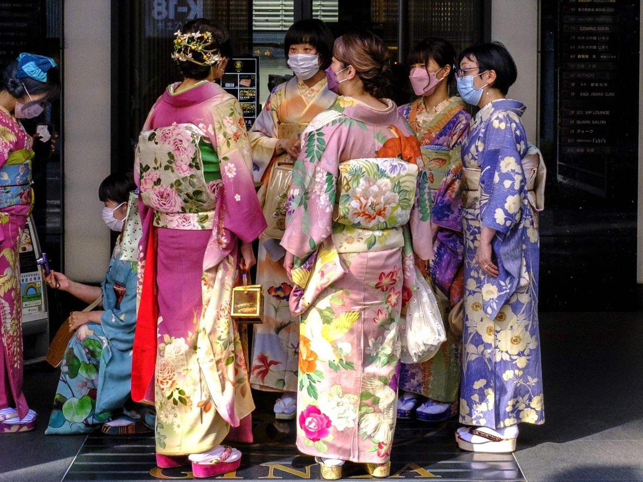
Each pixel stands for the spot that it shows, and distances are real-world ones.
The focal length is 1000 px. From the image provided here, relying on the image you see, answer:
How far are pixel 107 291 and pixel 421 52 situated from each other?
6.06 ft

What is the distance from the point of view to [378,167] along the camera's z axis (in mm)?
3696

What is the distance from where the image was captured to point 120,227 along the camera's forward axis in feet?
15.2

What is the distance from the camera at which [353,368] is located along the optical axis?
3749mm

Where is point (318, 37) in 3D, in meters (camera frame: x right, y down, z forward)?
(-0.01, -0.93, 4.57)

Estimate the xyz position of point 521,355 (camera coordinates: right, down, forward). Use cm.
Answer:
(83, 48, 419)

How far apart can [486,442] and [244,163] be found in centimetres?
155

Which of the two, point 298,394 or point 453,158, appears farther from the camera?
point 453,158

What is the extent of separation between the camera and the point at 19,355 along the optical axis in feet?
14.7

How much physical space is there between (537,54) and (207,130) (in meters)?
3.82

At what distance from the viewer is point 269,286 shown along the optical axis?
4617 mm

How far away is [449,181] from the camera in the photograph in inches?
180

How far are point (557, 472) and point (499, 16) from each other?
389cm

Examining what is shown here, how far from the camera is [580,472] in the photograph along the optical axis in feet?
12.9

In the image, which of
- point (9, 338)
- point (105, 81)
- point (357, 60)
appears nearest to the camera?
point (357, 60)

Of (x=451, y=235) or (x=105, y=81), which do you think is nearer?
(x=451, y=235)

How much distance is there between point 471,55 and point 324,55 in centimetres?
72

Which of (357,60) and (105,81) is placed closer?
(357,60)

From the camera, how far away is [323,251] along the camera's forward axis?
377 cm

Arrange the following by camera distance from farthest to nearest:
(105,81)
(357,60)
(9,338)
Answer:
(105,81) → (9,338) → (357,60)

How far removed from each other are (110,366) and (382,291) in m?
1.29

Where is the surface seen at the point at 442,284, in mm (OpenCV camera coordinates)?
(564, 203, 4673)

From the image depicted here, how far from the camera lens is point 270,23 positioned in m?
6.78
